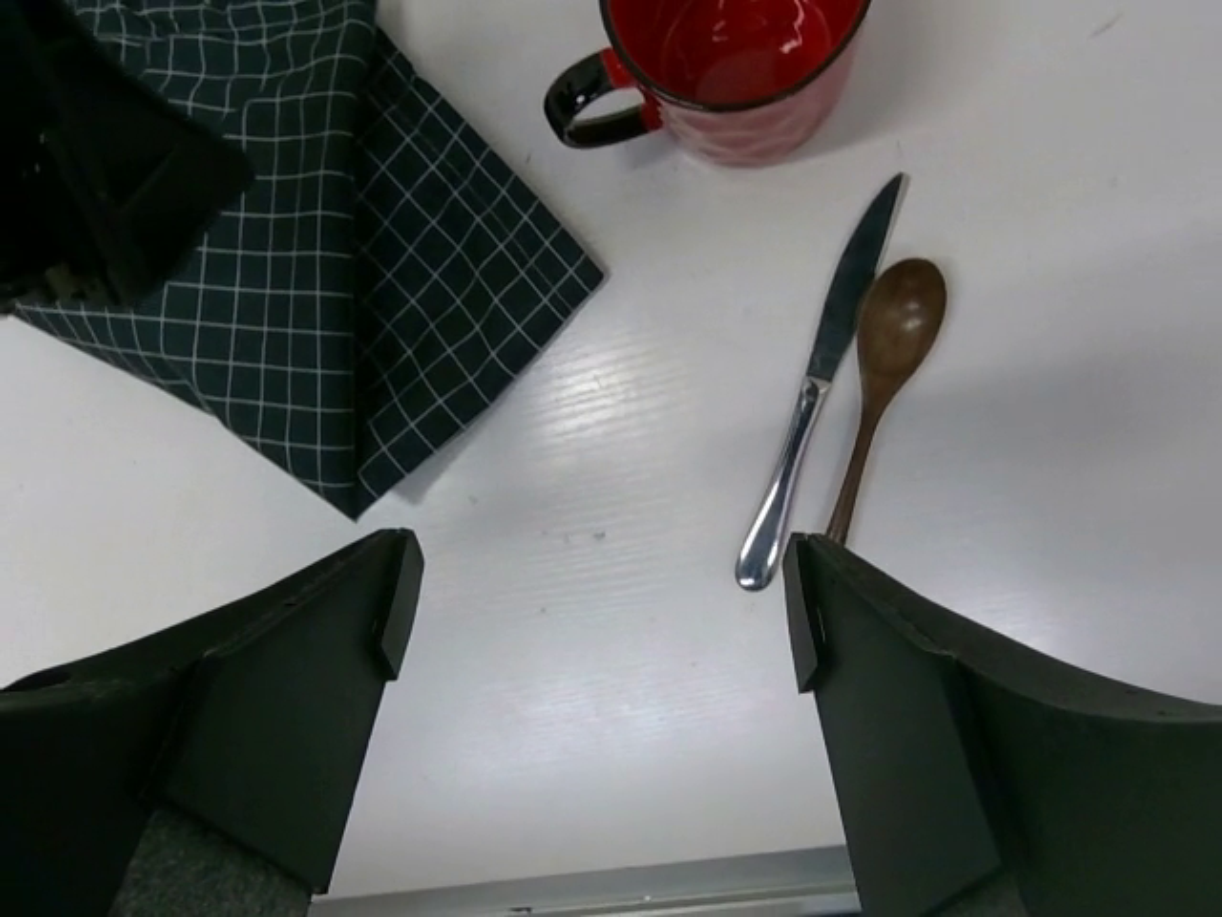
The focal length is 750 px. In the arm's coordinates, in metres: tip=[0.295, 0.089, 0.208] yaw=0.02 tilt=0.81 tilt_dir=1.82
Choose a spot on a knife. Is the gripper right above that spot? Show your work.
Knife: pixel (860, 262)
Spot straight below the gripper: (718, 457)
Offset right in the picture: about 0.059 m
Offset up in the picture: about 0.084 m
Picture right, in the arm's axes = (cos(yaw), sin(yaw)) = (cos(0.02), sin(0.02)) = (1.000, 0.020)
Picture up, in the arm's axes = (-sin(yaw), cos(yaw)) = (-0.020, 1.000)
Move = offset right * picture right + offset up * picture up = 0.059 * (1.000, 0.020) + 0.084 * (-0.020, 1.000) = (0.057, 0.085) m
New position = tip + move = (0.295, 0.089) + (0.057, 0.085) = (0.352, 0.174) m
Length of the move = sqrt(0.057^2 + 0.085^2) = 0.102 m
Lined up (within 0.02 m)? 0.102 >= 0.02, so no
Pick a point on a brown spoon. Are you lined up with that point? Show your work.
Brown spoon: pixel (905, 300)
Spot straight below the gripper: (718, 457)
Offset right in the picture: about 0.076 m
Offset up in the picture: about 0.066 m
Picture right, in the arm's axes = (cos(yaw), sin(yaw)) = (cos(0.02), sin(0.02)) = (1.000, 0.020)
Picture up, in the arm's axes = (-sin(yaw), cos(yaw)) = (-0.020, 1.000)
Move = offset right * picture right + offset up * picture up = 0.076 * (1.000, 0.020) + 0.066 * (-0.020, 1.000) = (0.075, 0.068) m
New position = tip + move = (0.295, 0.089) + (0.075, 0.068) = (0.370, 0.157) m
Length of the move = sqrt(0.075^2 + 0.068^2) = 0.101 m
Lined up (within 0.02 m)? 0.101 >= 0.02, so no
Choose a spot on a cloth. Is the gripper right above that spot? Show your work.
Cloth: pixel (354, 310)
Spot straight below the gripper: (718, 457)
Offset right in the picture: about -0.161 m
Offset up in the picture: about 0.066 m
Picture right, in the arm's axes = (cos(yaw), sin(yaw)) = (cos(0.02), sin(0.02)) = (1.000, 0.020)
Picture up, in the arm's axes = (-sin(yaw), cos(yaw)) = (-0.020, 1.000)
Move = offset right * picture right + offset up * picture up = -0.161 * (1.000, 0.020) + 0.066 * (-0.020, 1.000) = (-0.162, 0.063) m
New position = tip + move = (0.295, 0.089) + (-0.162, 0.063) = (0.133, 0.152) m
Length of the move = sqrt((-0.162)^2 + 0.063^2) = 0.174 m
Lined up (within 0.02 m)? 0.174 >= 0.02, so no
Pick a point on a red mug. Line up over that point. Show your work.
Red mug: pixel (739, 77)
Spot straight below the gripper: (718, 457)
Offset right in the picture: about 0.008 m
Offset up in the picture: about 0.163 m
Picture right, in the arm's axes = (cos(yaw), sin(yaw)) = (cos(0.02), sin(0.02)) = (1.000, 0.020)
Picture up, in the arm's axes = (-sin(yaw), cos(yaw)) = (-0.020, 1.000)
Move = offset right * picture right + offset up * picture up = 0.008 * (1.000, 0.020) + 0.163 * (-0.020, 1.000) = (0.005, 0.163) m
New position = tip + move = (0.295, 0.089) + (0.005, 0.163) = (0.300, 0.252) m
Length of the move = sqrt(0.005^2 + 0.163^2) = 0.163 m
Lined up to begin with (within 0.02 m)? 0.163 >= 0.02, so no
